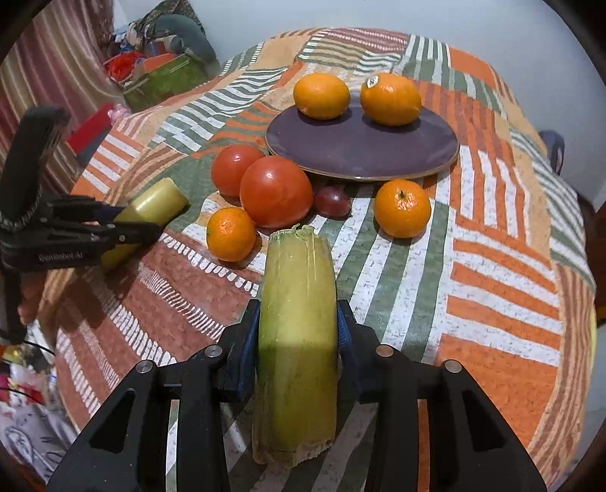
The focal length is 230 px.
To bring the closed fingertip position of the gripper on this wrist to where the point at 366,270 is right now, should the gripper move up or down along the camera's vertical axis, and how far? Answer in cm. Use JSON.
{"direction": "up", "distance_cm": 2.5}

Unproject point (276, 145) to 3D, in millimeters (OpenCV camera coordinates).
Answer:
(-18, -97, 200)

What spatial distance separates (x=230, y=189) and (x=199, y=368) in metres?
0.136

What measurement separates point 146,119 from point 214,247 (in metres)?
0.324

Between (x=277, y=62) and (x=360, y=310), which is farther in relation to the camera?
(x=277, y=62)

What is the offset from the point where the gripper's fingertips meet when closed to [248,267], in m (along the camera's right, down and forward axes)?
(-0.031, -0.026, 0.015)

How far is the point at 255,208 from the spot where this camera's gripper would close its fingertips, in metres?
0.069

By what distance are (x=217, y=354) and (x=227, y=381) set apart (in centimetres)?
1.2

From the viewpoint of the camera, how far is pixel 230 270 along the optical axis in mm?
145

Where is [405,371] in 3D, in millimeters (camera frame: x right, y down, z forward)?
(36, 39, 63)

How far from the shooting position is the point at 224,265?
0.147 meters

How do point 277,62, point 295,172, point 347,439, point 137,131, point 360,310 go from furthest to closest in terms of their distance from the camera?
point 277,62 → point 137,131 → point 295,172 → point 360,310 → point 347,439

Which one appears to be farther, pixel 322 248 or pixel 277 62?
pixel 277 62

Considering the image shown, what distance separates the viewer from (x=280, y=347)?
3.41 inches

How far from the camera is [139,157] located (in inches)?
11.03

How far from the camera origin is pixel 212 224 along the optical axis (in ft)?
0.444

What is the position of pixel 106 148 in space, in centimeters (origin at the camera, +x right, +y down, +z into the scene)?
(-32.0, -17.2, 26.9)

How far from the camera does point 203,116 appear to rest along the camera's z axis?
1.024ft

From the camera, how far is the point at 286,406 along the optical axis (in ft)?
0.239

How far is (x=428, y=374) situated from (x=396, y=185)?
107 millimetres

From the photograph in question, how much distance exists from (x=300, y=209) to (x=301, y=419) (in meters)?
0.115

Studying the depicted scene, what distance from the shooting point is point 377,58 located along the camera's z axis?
31.7 centimetres

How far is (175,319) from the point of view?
0.393ft

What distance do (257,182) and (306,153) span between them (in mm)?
83

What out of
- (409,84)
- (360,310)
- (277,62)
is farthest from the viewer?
(277,62)

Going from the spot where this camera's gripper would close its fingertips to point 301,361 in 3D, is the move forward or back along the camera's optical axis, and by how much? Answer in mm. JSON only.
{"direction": "back", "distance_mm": 46}

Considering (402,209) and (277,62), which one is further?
(277,62)
